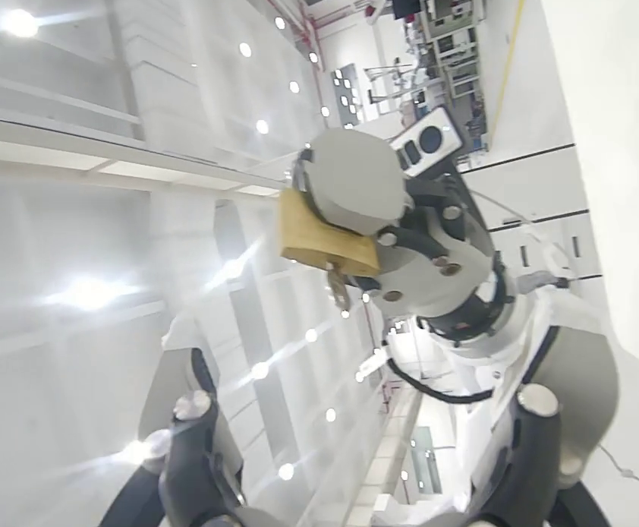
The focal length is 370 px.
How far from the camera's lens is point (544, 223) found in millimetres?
2132

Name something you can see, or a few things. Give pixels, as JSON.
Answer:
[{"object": "small key", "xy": [337, 288]}]

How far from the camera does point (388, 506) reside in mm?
5593

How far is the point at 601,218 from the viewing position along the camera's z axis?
47.7cm

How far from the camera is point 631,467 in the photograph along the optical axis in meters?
2.184

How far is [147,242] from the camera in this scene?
397.9 centimetres

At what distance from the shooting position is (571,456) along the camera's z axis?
0.086 m

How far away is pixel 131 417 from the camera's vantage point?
11.119ft
